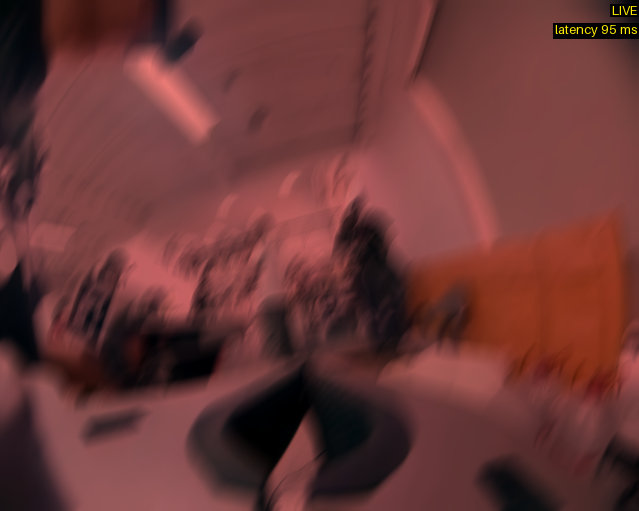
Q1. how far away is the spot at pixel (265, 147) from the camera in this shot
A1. 2.18 m

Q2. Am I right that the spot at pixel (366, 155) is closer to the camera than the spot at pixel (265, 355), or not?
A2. no

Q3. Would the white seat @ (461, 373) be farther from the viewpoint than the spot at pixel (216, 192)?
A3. no

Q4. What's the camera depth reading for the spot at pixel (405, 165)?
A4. 1.71 m

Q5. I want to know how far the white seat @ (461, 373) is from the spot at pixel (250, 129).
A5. 2.73 m

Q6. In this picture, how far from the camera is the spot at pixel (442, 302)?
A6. 1.33 m

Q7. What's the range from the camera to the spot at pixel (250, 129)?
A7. 1.82 m

